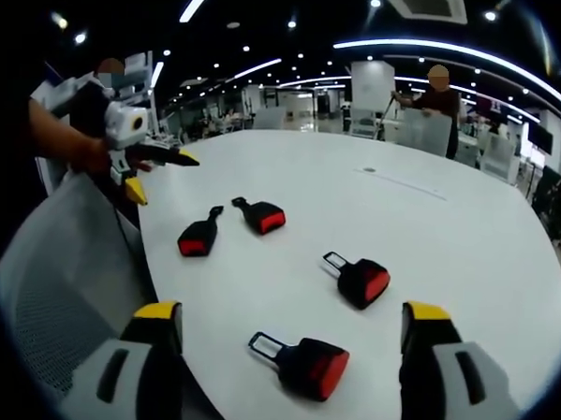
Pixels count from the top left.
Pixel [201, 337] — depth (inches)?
6.5 in
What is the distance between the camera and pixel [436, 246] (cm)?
25.1 cm
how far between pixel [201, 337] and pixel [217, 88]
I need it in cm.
705.7 cm
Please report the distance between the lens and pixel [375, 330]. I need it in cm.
15.8 cm
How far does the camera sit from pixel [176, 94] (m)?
5.094 m
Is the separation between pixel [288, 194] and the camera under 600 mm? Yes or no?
yes
